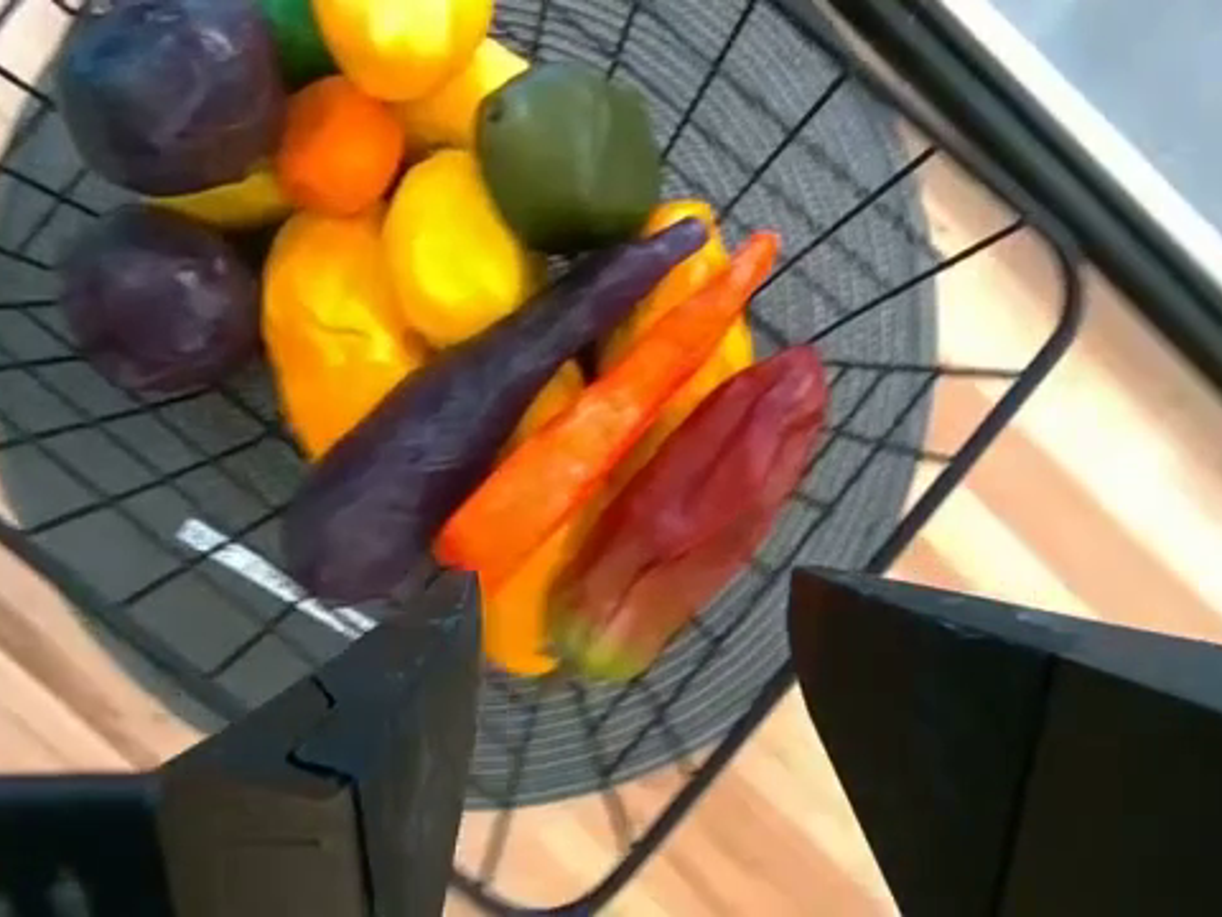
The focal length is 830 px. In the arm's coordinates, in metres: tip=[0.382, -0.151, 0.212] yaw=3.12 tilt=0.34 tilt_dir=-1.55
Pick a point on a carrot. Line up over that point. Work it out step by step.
Carrot: at (543, 482)
Going straight down, the gripper lands at: (602, 511)
Offset right in the image ~ -0.018 m
Offset up in the image ~ 0.010 m
Image right, in the arm's axes = (cos(yaw), sin(yaw)) = (cos(3.12), sin(3.12)) = (-1.000, 0.022)
Image up, in the arm's axes = (-sin(yaw), cos(yaw)) = (-0.022, -1.000)
Move = offset right * image right + offset up * image up = -0.018 * (-1.000, 0.022) + 0.010 * (-0.022, -1.000) = (0.018, -0.010) m
New position = tip + move = (0.382, -0.151) + (0.018, -0.010) = (0.400, -0.161) m
Distance to move = sqrt(0.018**2 + (-0.010)**2) = 0.021 m
Already lined up (within 0.02 m)? 0.021 >= 0.02, so no
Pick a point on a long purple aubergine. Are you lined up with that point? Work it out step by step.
Long purple aubergine: at (403, 469)
Going straight down, the gripper lands at: (602, 511)
Offset right in the image ~ -0.058 m
Offset up in the image ~ 0.014 m
Image right, in the arm's axes = (cos(yaw), sin(yaw)) = (cos(3.12), sin(3.12)) = (-1.000, 0.022)
Image up, in the arm's axes = (-sin(yaw), cos(yaw)) = (-0.022, -1.000)
Move = offset right * image right + offset up * image up = -0.058 * (-1.000, 0.022) + 0.014 * (-0.022, -1.000) = (0.058, -0.015) m
New position = tip + move = (0.382, -0.151) + (0.058, -0.015) = (0.440, -0.166) m
Distance to move = sqrt(0.058**2 + (-0.015)**2) = 0.060 m
Lined up (within 0.02 m)? 0.060 >= 0.02, so no
